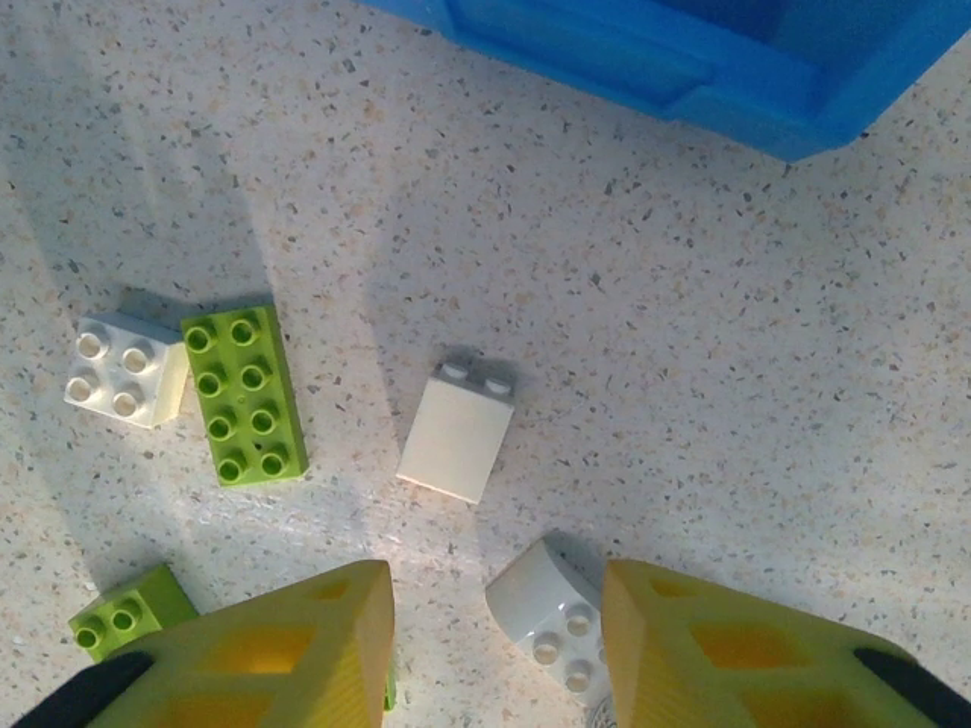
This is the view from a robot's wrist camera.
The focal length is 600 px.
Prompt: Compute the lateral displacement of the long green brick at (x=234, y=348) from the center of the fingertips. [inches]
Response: It's 3.6in left.

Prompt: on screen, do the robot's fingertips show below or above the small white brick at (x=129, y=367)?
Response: The robot's fingertips appear below the small white brick at (x=129, y=367) in the picture.

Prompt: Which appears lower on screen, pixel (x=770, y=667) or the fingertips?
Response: Pixel (x=770, y=667) is lower in the image.

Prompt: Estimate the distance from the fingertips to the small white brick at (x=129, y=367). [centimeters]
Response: roughly 16.5cm

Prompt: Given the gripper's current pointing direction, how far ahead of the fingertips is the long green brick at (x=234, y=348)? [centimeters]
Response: Close to 12.2cm.

